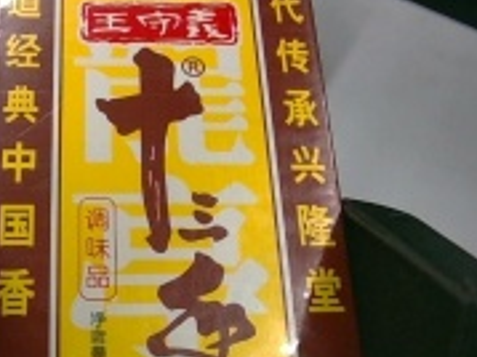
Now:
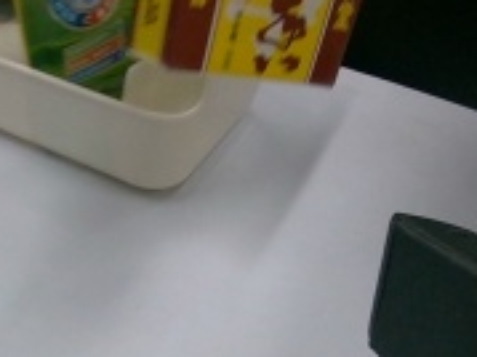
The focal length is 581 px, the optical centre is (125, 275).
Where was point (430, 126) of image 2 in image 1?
[454, 63]
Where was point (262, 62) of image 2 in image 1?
moved
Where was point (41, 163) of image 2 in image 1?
out of view
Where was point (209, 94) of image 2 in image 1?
hidden
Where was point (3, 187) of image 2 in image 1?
out of view
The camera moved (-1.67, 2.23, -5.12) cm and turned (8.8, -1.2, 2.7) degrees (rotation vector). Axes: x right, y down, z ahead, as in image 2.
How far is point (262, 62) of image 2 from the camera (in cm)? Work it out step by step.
In image 1: it moved, so can't triangulate
Estimated depth ≈ 15.9 cm
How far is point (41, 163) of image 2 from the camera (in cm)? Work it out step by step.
In image 1: out of view, so can't triangulate
Estimated depth ≈ 31.3 cm
